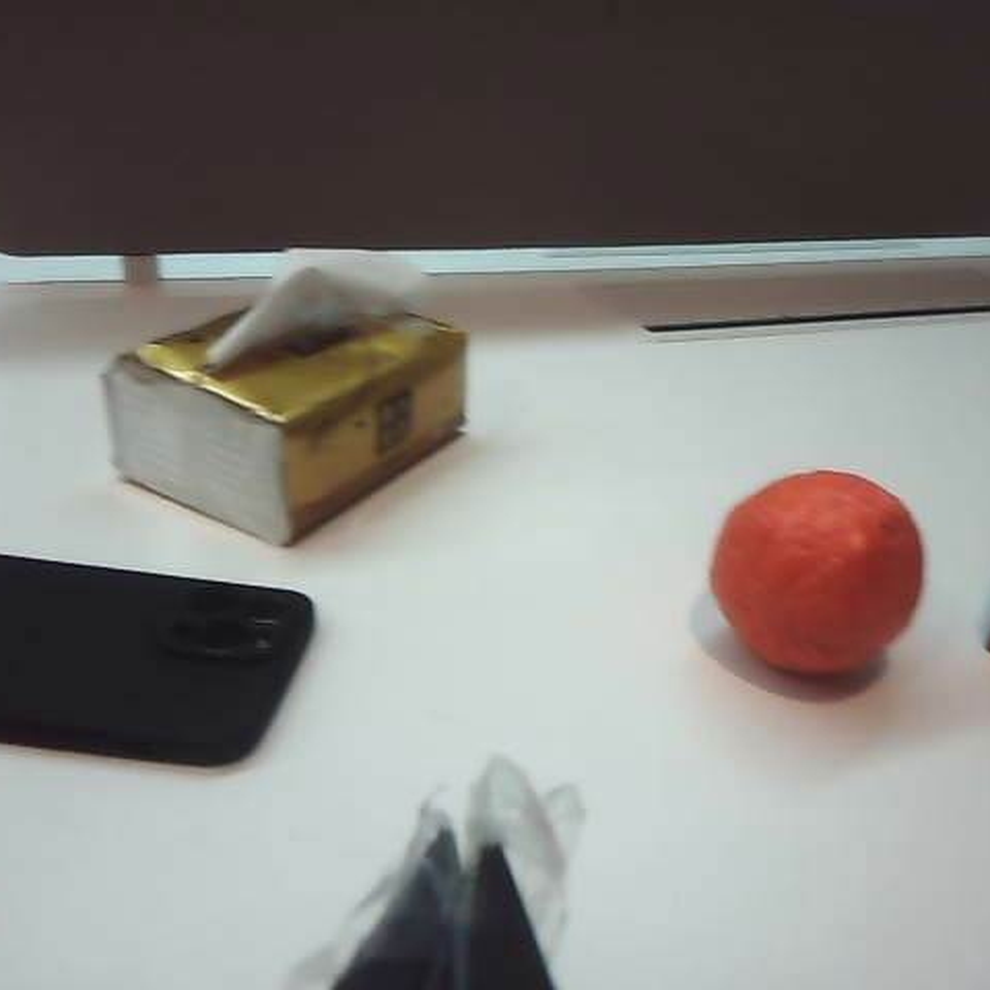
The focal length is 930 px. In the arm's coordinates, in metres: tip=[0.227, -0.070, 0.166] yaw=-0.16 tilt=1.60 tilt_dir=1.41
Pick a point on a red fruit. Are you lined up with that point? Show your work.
Red fruit: at (817, 572)
Where the gripper would land, going straight down: below the picture
Offset right in the picture ≈ 0.099 m
Offset up in the picture ≈ 0.198 m
Picture right, in the arm's axes = (cos(yaw), sin(yaw)) = (cos(-0.16), sin(-0.16)) = (0.987, -0.159)
Picture up, in the arm's axes = (-sin(yaw), cos(yaw)) = (0.159, 0.987)
Move = offset right * picture right + offset up * picture up = 0.099 * (0.987, -0.159) + 0.198 * (0.159, 0.987) = (0.129, 0.180) m
New position = tip + move = (0.227, -0.070) + (0.129, 0.180) = (0.356, 0.110) m
Length of the move = sqrt(0.129^2 + 0.180^2) = 0.221 m
Lined up (within 0.02 m)? 0.221 >= 0.02, so no
